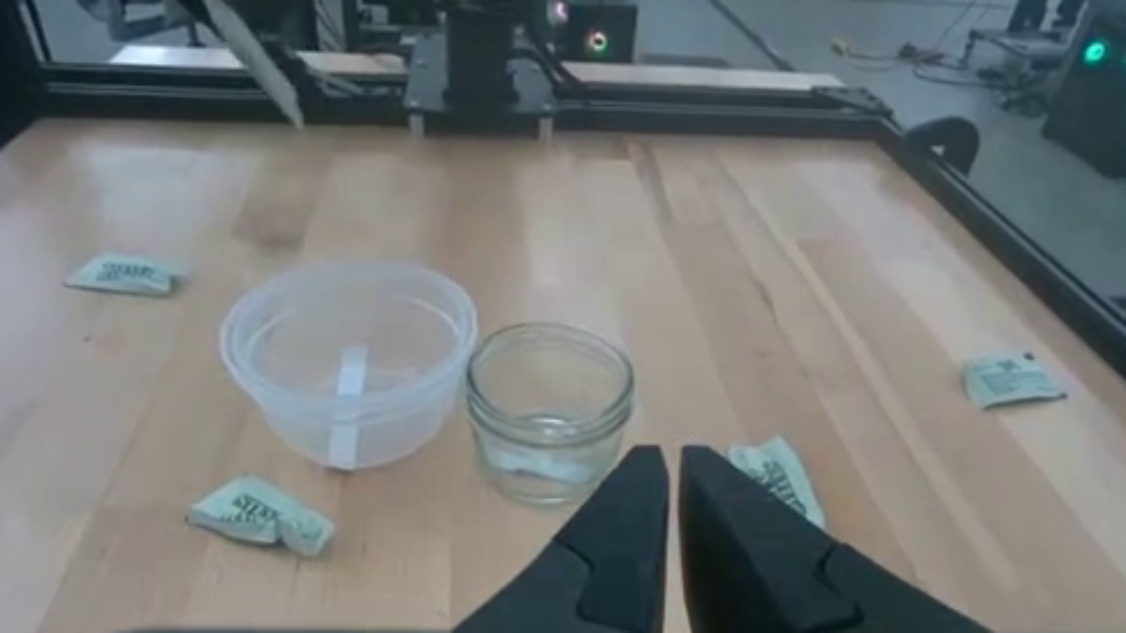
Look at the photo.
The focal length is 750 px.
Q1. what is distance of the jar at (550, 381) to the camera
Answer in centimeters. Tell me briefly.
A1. The jar at (550, 381) sits 34.3 cm from the camera.

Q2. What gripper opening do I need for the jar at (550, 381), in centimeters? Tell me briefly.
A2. In reality, the jar at (550, 381) is 6.4 cm wide.

